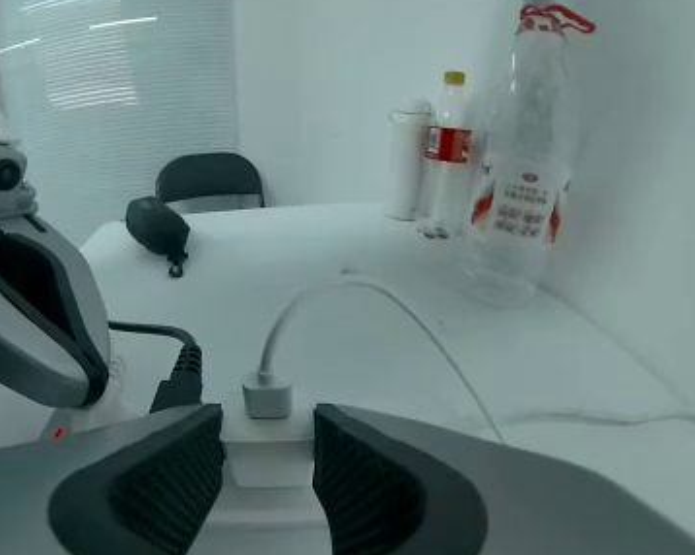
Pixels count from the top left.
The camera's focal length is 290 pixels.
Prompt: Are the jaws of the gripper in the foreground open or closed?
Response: The jaws appear to be at least partly open, with a visible gap between their dark pads.

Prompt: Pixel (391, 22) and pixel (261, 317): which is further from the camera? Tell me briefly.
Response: Farther: pixel (391, 22)

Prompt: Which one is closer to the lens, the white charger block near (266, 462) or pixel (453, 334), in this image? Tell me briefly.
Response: The white charger block near (266, 462).

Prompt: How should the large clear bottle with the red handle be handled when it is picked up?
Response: It should be gripped gently, as its thin, clear walls may deform if squeezed too firmly.

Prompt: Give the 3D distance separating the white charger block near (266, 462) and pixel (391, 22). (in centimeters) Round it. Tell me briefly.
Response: About 69 centimeters.

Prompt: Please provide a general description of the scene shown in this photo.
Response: The photo shows a white table beside pale walls, with a dark-backed chair behind it and window blinds on the left. Several bottles stand towards the right side of the table, and a dark, rounded bulb-like object lies towards the back left. In the foreground are gripper jaws, a white block with a white cable, a black cable, and part of a grey and white device at the left edge.

